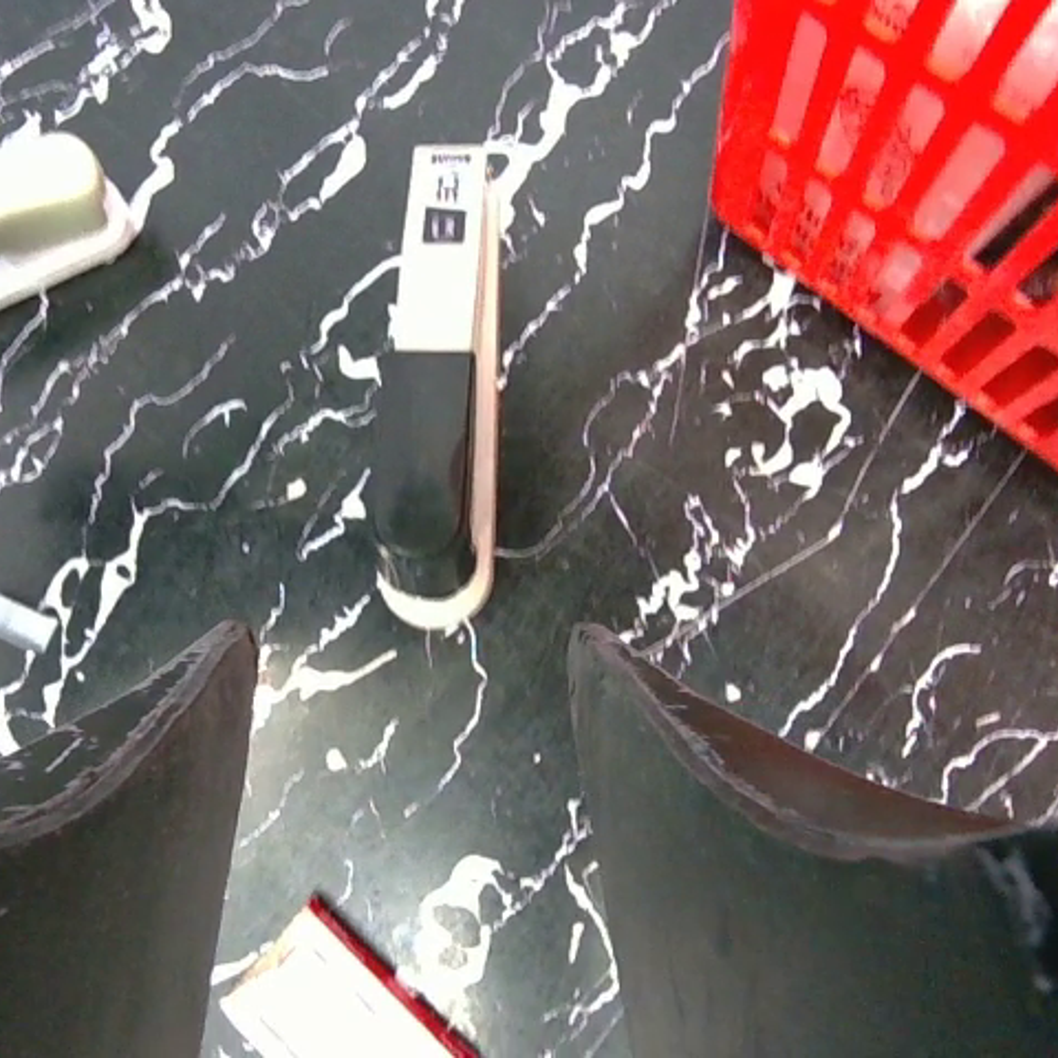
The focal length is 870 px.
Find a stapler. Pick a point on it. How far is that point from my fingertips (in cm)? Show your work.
Where the fingertips would meet: pixel (415, 651), depth ≈ 14.9 cm
Stapler: pixel (439, 395), depth ≈ 23.6 cm
Forward = object depth - fingertip depth = 23.6 - 14.9 = 8.7 cm
Right of the fingertips ≈ 0.6 cm
Down from the fingertips ≈ -5.8 cm
Straight-line distance = √(forward² + right² + down²) = √(8.7² + 0.6² + (-5.8)²) = 10.5 cm
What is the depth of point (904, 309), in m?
0.245
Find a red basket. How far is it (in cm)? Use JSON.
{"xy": [924, 164], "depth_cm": 19.5}
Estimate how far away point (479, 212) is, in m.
0.262
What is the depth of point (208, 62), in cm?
33.0
